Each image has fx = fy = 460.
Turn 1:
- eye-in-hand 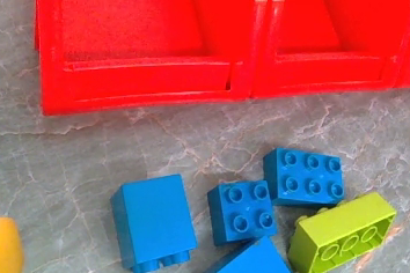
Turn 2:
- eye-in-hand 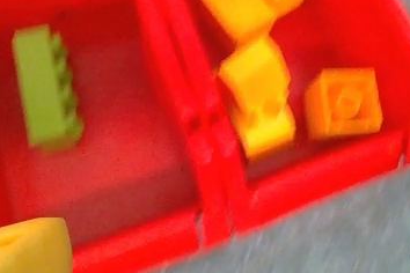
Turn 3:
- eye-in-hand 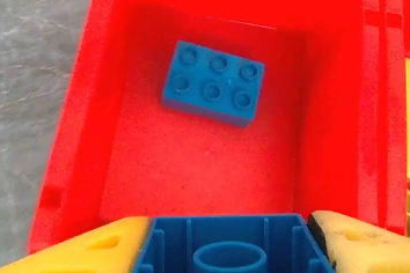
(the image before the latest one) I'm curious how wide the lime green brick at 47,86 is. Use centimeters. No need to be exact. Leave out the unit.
3
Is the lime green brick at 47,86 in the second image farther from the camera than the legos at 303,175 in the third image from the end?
No
